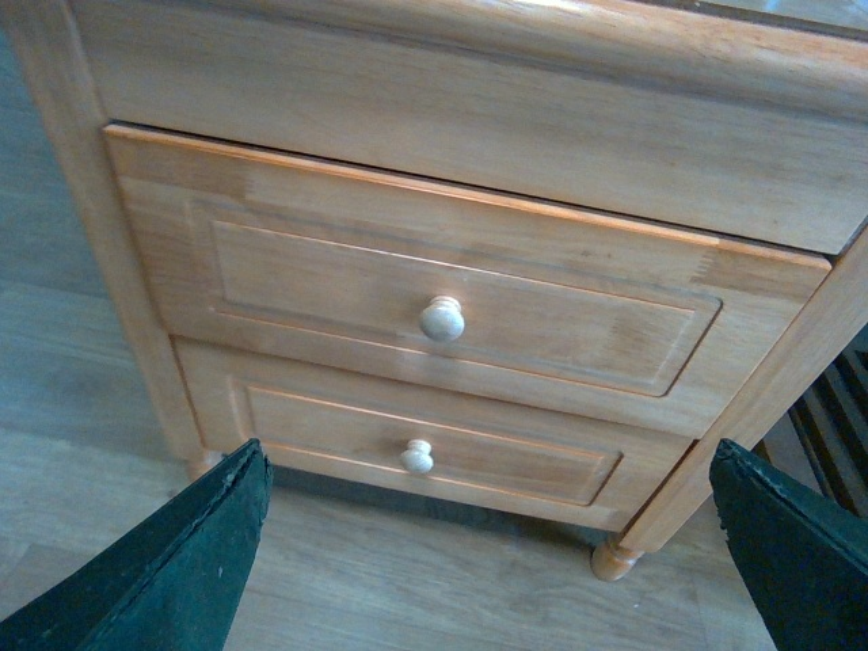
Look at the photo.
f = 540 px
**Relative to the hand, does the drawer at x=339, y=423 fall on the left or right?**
Horizontally, the drawer at x=339, y=423 is offset from the gripper to the left.

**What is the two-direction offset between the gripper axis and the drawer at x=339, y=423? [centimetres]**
The sideways and vertical offset from the gripper's axis to the drawer at x=339, y=423 is 7.9cm to the left and 19.1cm down.

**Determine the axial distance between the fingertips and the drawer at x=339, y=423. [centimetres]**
The forward distance from the fingertips along the gripper's pointing direction to the drawer at x=339, y=423 is 23.8cm.

